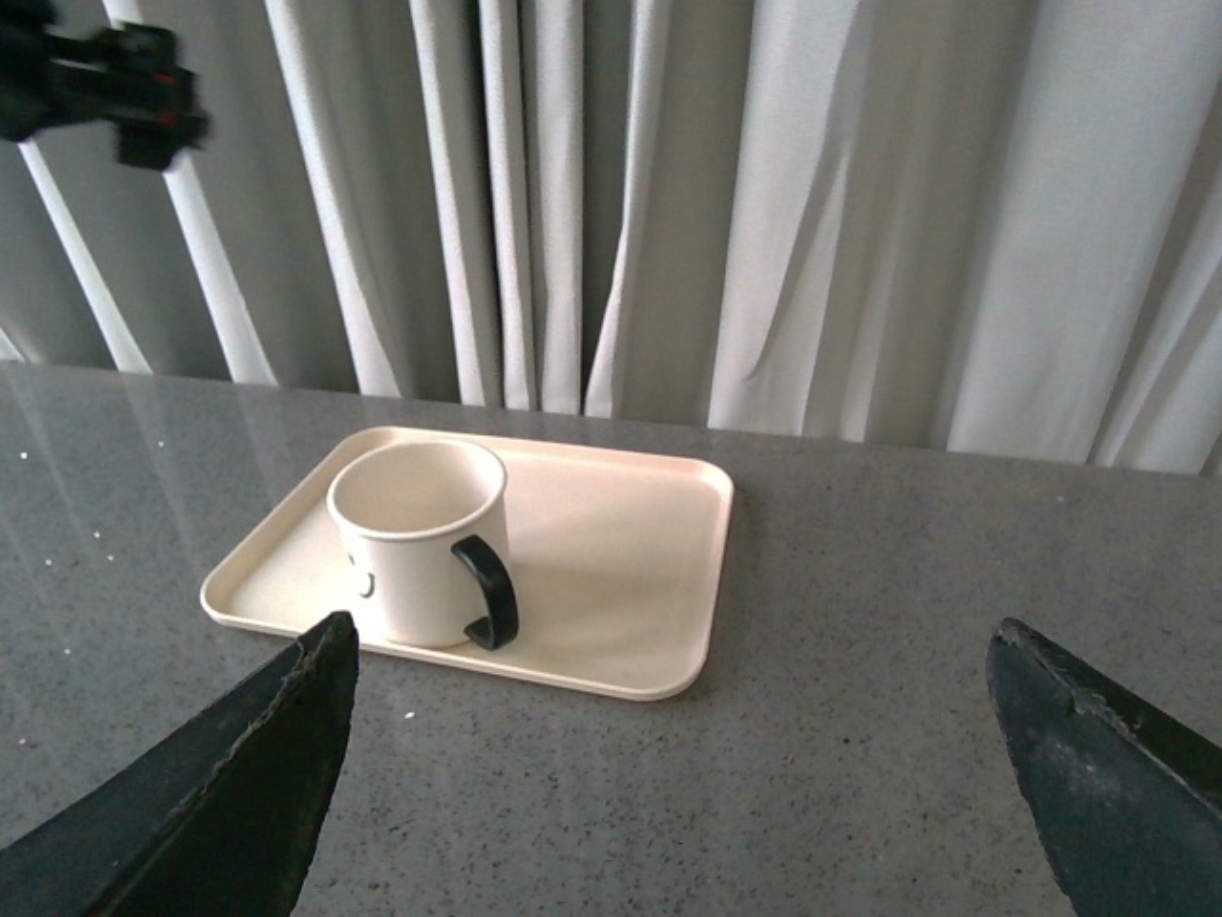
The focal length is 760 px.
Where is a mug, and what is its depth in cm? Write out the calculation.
Pixel: (417, 507)
Endpoints: (413, 442), (429, 646)
Size in pixels = sqrt((429 - 413)^2 + (646 - 442)^2) = 205 px
True size ≈ 11.9 cm
Distance from the camera = focal length * true size / size in pixels = 760 * 11.9 / 205 = 44.1 cm
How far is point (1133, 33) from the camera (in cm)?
42.0
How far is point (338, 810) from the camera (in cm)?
34.7
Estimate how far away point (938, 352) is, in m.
0.59
